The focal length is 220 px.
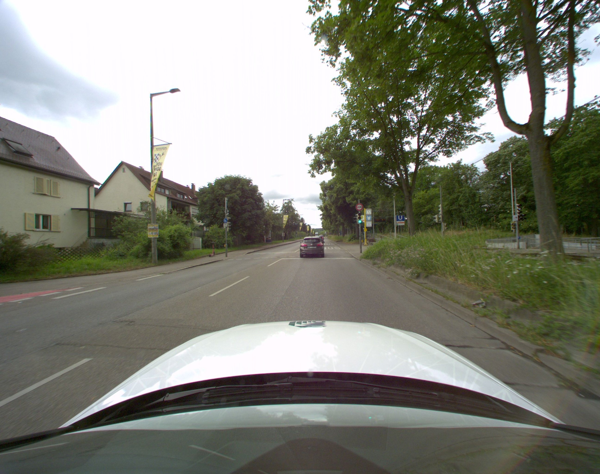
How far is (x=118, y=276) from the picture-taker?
34.5 feet

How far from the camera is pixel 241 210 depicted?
29.1 meters

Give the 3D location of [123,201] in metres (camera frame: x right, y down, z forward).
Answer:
(-24.68, -4.67, 30.67)

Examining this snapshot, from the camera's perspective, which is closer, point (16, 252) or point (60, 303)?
point (60, 303)

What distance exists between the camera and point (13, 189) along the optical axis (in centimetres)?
1635

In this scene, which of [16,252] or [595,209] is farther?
[595,209]

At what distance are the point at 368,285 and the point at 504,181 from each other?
32747 mm

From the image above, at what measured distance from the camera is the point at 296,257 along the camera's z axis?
54.3 feet

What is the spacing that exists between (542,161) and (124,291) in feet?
39.3

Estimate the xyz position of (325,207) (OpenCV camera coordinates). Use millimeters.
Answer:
(4094, -5445, 44043)

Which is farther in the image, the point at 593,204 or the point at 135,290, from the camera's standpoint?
the point at 593,204

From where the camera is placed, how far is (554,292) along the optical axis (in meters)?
3.29

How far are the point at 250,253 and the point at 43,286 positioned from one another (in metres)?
14.9

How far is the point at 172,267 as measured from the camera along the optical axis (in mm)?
13120

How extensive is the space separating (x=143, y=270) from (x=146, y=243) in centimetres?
266

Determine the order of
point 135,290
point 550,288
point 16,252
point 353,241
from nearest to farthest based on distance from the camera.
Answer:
point 550,288
point 135,290
point 16,252
point 353,241

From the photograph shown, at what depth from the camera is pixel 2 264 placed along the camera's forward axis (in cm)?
958

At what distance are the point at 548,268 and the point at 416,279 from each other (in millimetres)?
3066

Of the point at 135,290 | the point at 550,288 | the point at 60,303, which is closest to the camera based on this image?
the point at 550,288

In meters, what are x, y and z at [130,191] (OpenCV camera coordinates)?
(-23.76, -5.91, 30.69)

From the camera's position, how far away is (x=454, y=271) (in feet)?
17.6

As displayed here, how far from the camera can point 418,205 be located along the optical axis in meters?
45.6

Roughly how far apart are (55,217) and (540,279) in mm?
29194
